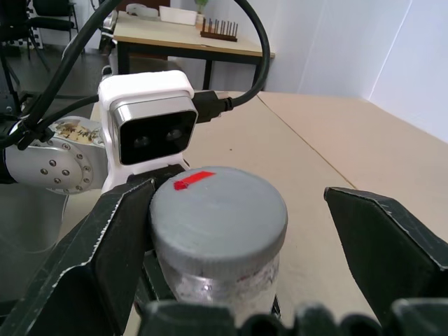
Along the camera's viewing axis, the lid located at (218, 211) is 0.089 m out.
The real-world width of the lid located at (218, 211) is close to 0.043 m.
